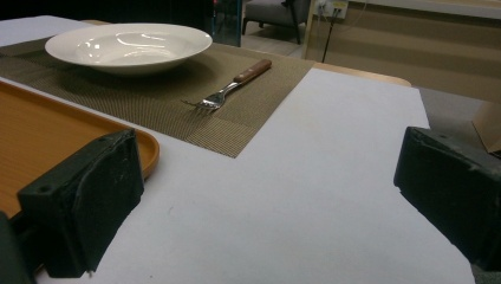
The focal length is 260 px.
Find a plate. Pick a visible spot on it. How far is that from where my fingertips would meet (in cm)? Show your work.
Where the fingertips would meet: pixel (270, 156), depth ≈ 11.2 cm
Plate: pixel (127, 44), depth ≈ 41.3 cm
Forward = object depth − fingertip depth = 41.3 − 11.2 = 30.1 cm
Right of the fingertips ≈ -20.8 cm
Down from the fingertips ≈ -16.4 cm
Total distance = √(forward² + right² + down²) = √(30.1² + (-20.8)² + (-16.4)²) = 40.1 cm
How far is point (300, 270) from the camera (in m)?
0.139
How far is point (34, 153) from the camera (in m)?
0.202
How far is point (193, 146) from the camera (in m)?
0.228
